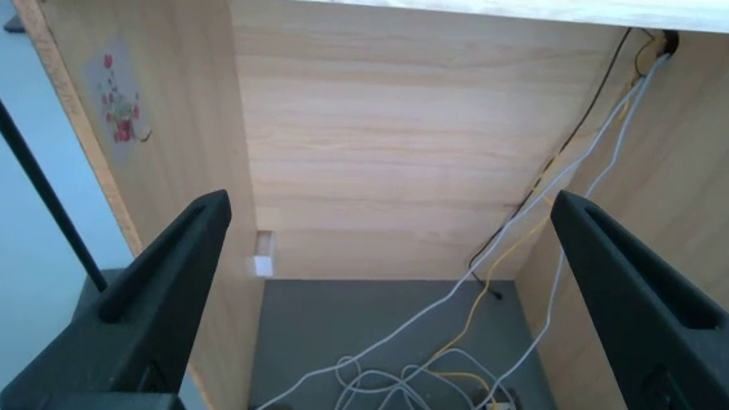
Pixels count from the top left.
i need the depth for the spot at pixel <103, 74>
30.5 centimeters

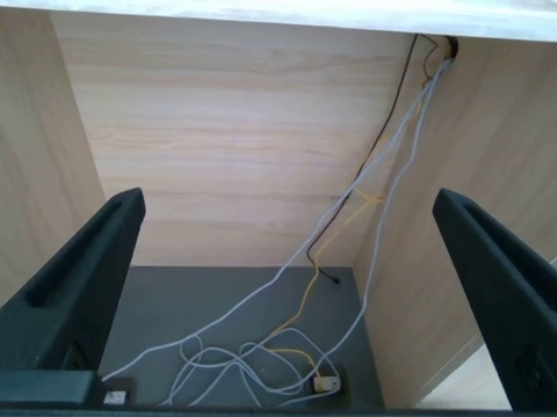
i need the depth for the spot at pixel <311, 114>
85.0 centimeters

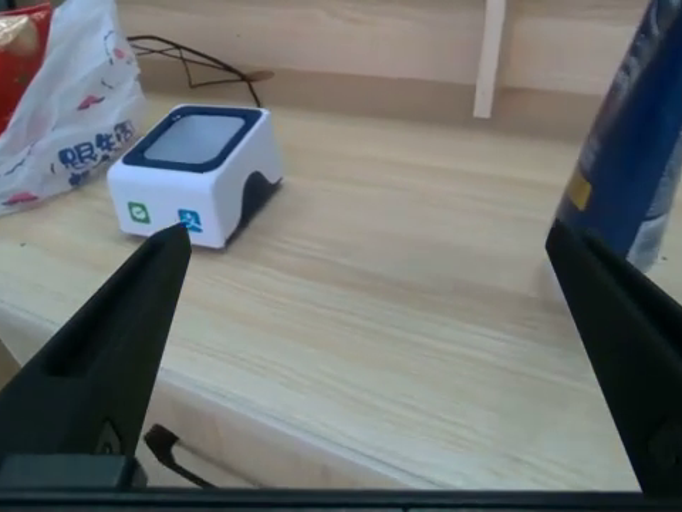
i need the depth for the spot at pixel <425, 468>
20.8 centimeters

